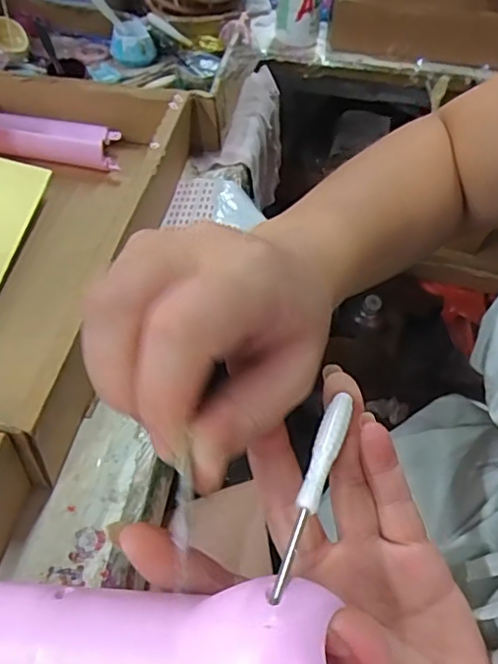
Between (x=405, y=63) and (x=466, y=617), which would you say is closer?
(x=466, y=617)

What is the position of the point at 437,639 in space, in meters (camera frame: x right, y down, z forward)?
(0.067, 0.109, 0.200)

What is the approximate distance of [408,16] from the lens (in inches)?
25.29

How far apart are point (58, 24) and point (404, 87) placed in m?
0.39

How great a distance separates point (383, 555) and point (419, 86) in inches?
23.67

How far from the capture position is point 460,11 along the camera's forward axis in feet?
2.05

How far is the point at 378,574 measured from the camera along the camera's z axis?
20.5 cm

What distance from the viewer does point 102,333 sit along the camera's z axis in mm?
157

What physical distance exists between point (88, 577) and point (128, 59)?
20.95 inches

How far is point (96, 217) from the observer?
1.494 ft

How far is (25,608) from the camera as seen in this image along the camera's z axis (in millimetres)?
167

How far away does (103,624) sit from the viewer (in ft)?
0.53

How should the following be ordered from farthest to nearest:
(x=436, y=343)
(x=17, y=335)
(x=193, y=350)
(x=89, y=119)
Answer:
(x=436, y=343) → (x=89, y=119) → (x=17, y=335) → (x=193, y=350)

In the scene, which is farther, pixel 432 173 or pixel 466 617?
pixel 432 173

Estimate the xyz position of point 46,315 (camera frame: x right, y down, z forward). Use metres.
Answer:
(-0.135, -0.011, 0.384)

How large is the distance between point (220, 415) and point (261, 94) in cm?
52.3

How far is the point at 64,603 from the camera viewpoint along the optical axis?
166 millimetres

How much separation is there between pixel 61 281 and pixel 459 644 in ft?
1.06

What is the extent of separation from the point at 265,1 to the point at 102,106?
0.35 metres

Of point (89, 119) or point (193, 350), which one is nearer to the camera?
point (193, 350)

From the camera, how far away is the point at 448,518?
28.9cm

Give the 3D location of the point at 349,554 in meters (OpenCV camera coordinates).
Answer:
(0.037, 0.082, 0.209)

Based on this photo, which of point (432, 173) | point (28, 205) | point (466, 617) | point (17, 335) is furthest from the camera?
point (28, 205)
